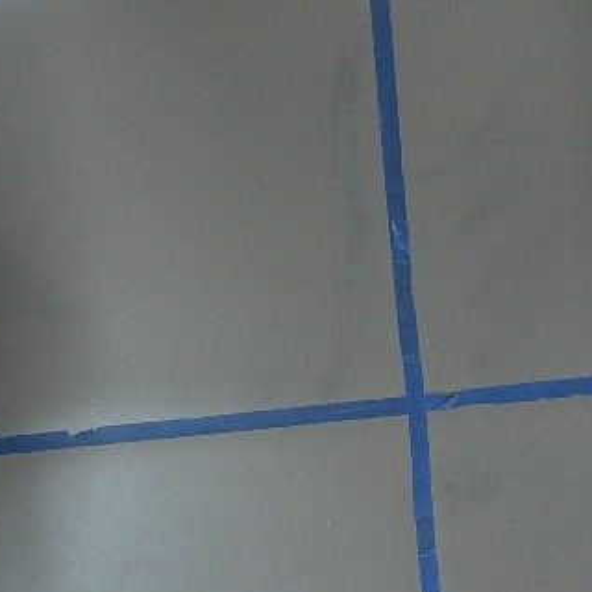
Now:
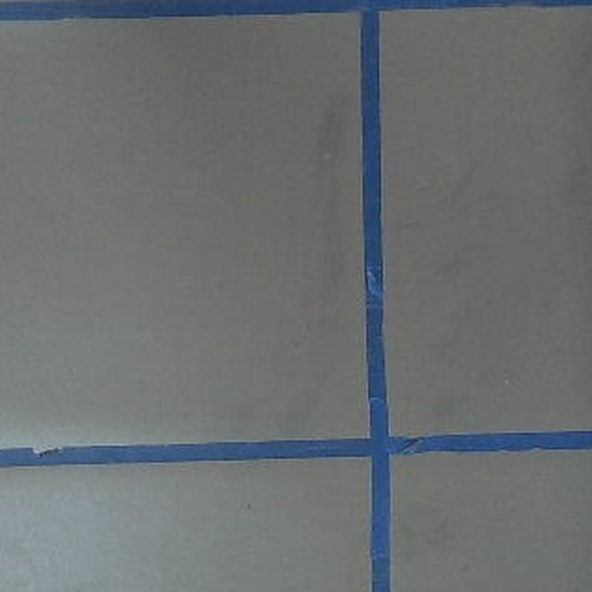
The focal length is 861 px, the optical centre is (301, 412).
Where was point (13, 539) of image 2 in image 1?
[57, 521]
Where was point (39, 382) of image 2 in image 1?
[69, 363]
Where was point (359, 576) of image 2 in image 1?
[404, 535]
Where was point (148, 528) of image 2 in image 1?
[189, 501]
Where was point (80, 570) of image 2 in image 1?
[125, 548]
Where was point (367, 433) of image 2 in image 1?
[402, 391]
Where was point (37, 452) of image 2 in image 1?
[73, 434]
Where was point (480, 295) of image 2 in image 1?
[509, 241]
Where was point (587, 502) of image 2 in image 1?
out of view
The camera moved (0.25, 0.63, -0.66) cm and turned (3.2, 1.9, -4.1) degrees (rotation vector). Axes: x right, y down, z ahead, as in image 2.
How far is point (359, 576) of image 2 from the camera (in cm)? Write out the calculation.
Same point in image 1: (404, 535)
Lens distortion: small
With the camera's turn undone = (404, 535) rotated by (-3.2, -1.9, 4.1) degrees = (365, 590)
Shift in y = 590 − 576 = 14 px
Pixels from centre = 590 − 412 = 178 px
Depth = (focal length × move down − pixels from centre × move ahead) ÷ shift = (861 × 0.63 − 178 × (-0.66)) ÷ 14 = (542.43 − (-117.48)) ÷ 14 = 659.91 ÷ 14 = 47.1 cm
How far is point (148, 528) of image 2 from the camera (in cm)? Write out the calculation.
Same point in image 1: (189, 501)
Lens distortion: small
With the camera's turn undone = (189, 501) rotated by (-3.2, -1.9, 4.1) degrees = (151, 541)
Shift in y = 541 − 528 = 13 px
Pixels from centre = 541 − 412 = 129 px
Depth = (focal length × move down − pixels from centre × move ahead) ÷ shift = (861 × 0.63 − 129 × (-0.66)) ÷ 13 = (542.43 − (-85.14)) ÷ 13 = 627.57 ÷ 13 = 48.3 cm
